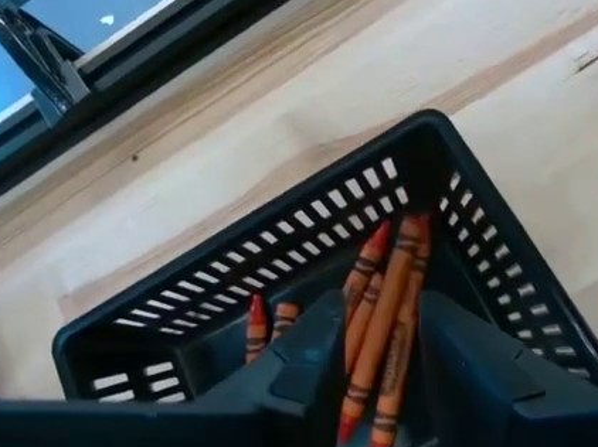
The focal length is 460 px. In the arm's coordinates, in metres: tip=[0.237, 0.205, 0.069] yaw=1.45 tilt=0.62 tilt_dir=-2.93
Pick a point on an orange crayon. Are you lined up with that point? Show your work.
Orange crayon: at (387, 345)
Where the gripper would land if lowered vertically: (411, 324)
Gap right in the picture ≈ -0.009 m
Gap up in the picture ≈ -0.007 m
Picture right, in the arm's axes = (cos(yaw), sin(yaw)) = (cos(1.45), sin(1.45)) = (0.121, 0.993)
Picture up, in the arm's axes = (-sin(yaw), cos(yaw)) = (-0.993, 0.121)
Move = gap right × picture right + gap up × picture up = -0.009 × (0.121, 0.993) + (-0.007) × (-0.993, 0.121) = (0.006, -0.010) m
Goal = tip + move = (0.237, 0.205) + (0.006, -0.010) = (0.243, 0.195) m
Distance to move = √(0.006² + (-0.010)²) = 0.012 m
Lined up (within 0.02 m)? 0.012 < 0.02, so yes
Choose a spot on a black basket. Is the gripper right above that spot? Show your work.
Black basket: at (483, 217)
Where the gripper would land if lowered vertically: (411, 324)
Gap right in the picture ≈ 0.027 m
Gap up in the picture ≈ 0.034 m
Picture right, in the arm's axes = (cos(yaw), sin(yaw)) = (cos(1.45), sin(1.45)) = (0.121, 0.993)
Picture up, in the arm's axes = (-sin(yaw), cos(yaw)) = (-0.993, 0.121)
Move = gap right × picture right + gap up × picture up = 0.027 × (0.121, 0.993) + 0.034 × (-0.993, 0.121) = (-0.030, 0.031) m
Goal = tip + move = (0.237, 0.205) + (-0.030, 0.031) = (0.207, 0.236) m
Distance to move = √((-0.030)² + 0.031²) = 0.043 m
Lined up (within 0.02 m)? 0.043 ≥ 0.02, so no
